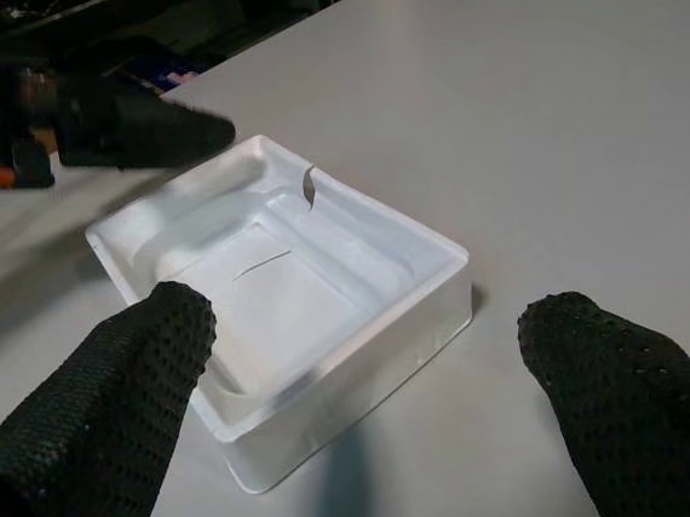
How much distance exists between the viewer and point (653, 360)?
7.2 cm

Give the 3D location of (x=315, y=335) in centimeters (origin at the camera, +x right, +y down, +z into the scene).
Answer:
(-1.2, 3.0, 19.3)

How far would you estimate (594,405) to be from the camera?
0.080 meters

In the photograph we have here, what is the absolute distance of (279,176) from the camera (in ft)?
0.822

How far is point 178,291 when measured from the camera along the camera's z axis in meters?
0.093

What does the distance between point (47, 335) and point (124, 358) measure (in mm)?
188

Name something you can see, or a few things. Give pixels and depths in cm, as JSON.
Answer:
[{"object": "tray", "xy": [298, 300], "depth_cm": 20.9}]

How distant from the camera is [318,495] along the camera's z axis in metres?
0.147

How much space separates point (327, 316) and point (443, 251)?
5.7 cm

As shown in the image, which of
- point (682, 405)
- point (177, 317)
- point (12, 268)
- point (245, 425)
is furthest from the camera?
point (12, 268)

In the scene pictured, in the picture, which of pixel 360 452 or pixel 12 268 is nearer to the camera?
pixel 360 452

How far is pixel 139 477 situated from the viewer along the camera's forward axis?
0.231ft

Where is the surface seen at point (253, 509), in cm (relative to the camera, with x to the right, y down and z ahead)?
(-2.8, 7.5, 14.7)

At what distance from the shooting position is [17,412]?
62 mm

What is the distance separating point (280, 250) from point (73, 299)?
103 mm

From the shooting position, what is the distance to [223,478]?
0.154 m

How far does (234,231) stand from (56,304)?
0.303ft

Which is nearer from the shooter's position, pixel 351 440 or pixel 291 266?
pixel 351 440
